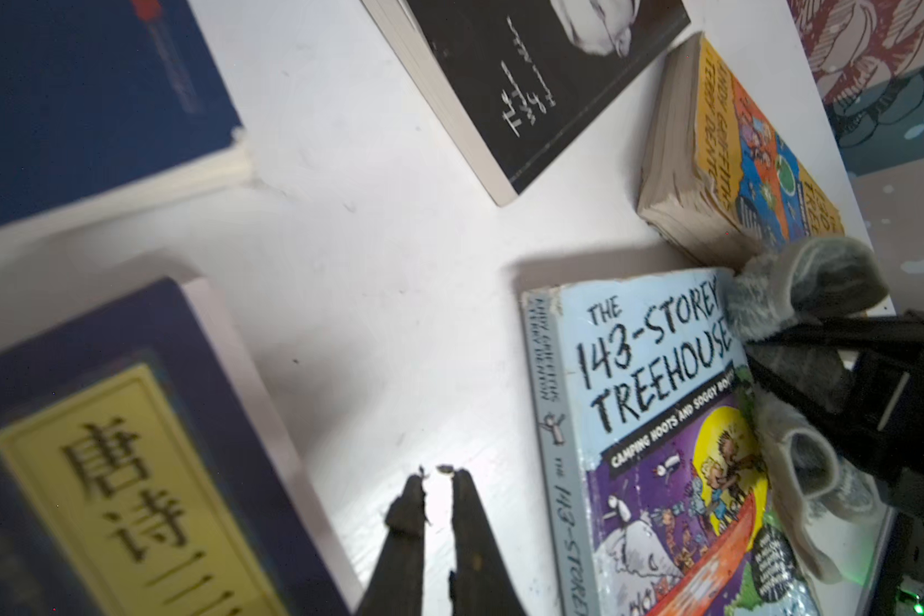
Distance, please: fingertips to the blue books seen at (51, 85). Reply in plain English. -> The Euclidean distance from the gripper fingertips to the blue books seen at (51, 85) is 0.130m.
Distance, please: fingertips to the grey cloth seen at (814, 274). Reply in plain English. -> The Euclidean distance from the gripper fingertips to the grey cloth seen at (814, 274) is 0.238m.
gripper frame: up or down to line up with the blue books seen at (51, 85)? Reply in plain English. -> To aim directly at the blue books seen at (51, 85), the end effector must shift, in its own frame, up.
